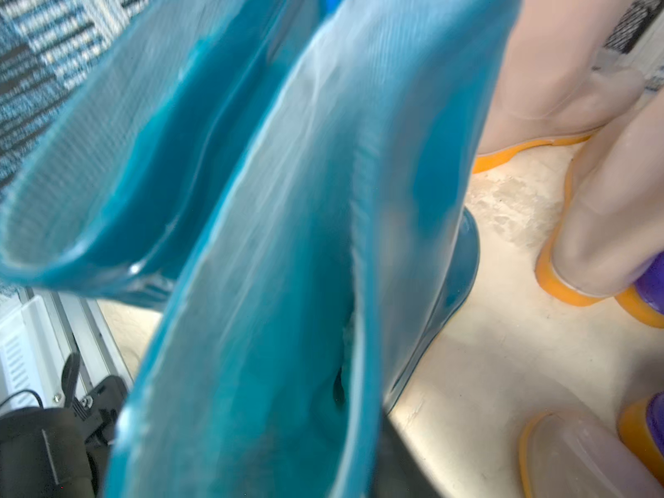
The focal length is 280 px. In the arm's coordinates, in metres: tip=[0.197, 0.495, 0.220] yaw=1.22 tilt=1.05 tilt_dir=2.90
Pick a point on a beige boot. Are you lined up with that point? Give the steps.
Beige boot: pixel (555, 101)
Where the gripper would land, going straight down: (348, 429)
Gap right in the picture ≈ 0.243 m
Gap up in the picture ≈ 0.278 m
Picture right, in the arm's axes = (cos(yaw), sin(yaw)) = (cos(1.22), sin(1.22)) = (0.344, 0.939)
Picture up, in the arm's axes = (-sin(yaw), cos(yaw)) = (-0.939, 0.344)
Move = gap right × picture right + gap up × picture up = 0.243 × (0.344, 0.939) + 0.278 × (-0.939, 0.344) = (-0.177, 0.324) m
Target = tip + move = (0.197, 0.495) + (-0.177, 0.324) = (0.020, 0.819) m
Length of the move = √((-0.177)² + 0.324²) = 0.369 m
Lined up (within 0.02 m)? 0.369 ≥ 0.02, so no
